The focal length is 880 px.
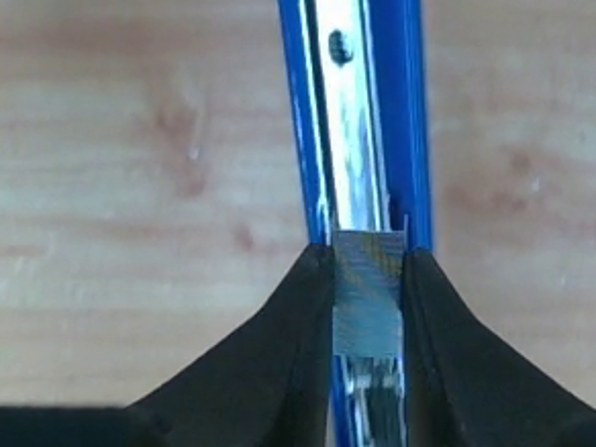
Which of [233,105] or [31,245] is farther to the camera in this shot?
[31,245]

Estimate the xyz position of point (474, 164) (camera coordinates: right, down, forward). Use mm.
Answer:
(47, -16, 231)

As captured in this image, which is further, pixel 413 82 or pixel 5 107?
pixel 5 107

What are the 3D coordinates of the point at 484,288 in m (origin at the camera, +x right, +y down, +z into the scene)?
(0.052, 0.018, 0.242)

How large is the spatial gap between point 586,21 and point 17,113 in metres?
0.154

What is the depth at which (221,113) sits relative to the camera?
237 mm

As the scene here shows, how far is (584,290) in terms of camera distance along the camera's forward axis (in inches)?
9.36

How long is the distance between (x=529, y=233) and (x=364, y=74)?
0.211 feet

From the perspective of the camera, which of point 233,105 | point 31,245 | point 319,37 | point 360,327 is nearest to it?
point 360,327

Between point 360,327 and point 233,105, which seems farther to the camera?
point 233,105

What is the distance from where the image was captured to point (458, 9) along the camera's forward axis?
21.8 centimetres

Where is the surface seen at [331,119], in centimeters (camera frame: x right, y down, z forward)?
(0.9, -2.6, 21.6)

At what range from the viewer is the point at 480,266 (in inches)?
9.45

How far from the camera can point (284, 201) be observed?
0.242 m

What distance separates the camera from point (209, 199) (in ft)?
0.805

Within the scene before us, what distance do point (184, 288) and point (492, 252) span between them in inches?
3.43

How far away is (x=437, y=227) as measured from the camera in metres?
0.238

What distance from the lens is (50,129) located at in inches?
9.67

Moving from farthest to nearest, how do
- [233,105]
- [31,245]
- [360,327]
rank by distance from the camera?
[31,245] → [233,105] → [360,327]

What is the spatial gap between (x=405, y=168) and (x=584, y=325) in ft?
0.229

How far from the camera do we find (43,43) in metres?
0.238

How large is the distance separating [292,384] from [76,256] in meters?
0.179

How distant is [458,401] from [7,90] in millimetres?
193
